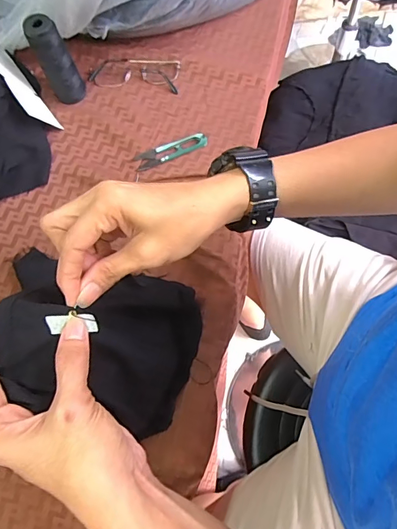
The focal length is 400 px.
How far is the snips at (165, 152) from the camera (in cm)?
53.1
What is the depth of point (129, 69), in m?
0.56
